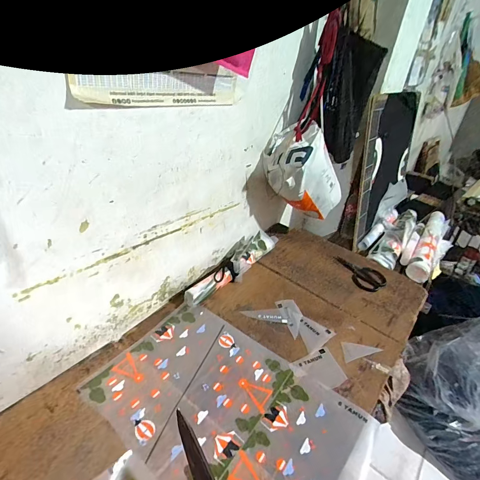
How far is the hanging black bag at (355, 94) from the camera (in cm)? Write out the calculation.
Opposite edges: (374, 42), (333, 161)
Physical size ≈ 39.9 cm
Apparent size = √((374 − 333)² + (161 − 42)²) = 126 px
Focal length ≈ 310 px
Distance = focal length × physical size ÷ apparent size = 310 × 39.9 ÷ 126 = 98.2 cm
